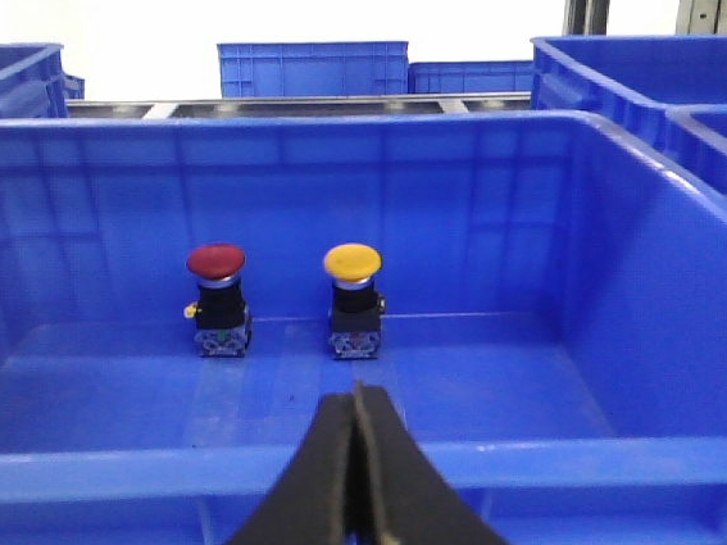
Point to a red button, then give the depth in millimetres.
(216,286), 405 millimetres
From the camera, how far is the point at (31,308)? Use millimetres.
448
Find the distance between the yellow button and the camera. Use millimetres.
400
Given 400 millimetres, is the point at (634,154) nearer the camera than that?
Yes
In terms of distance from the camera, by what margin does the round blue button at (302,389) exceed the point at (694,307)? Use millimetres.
No round blue button in view
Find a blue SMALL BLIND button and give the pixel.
No blue SMALL BLIND button in view
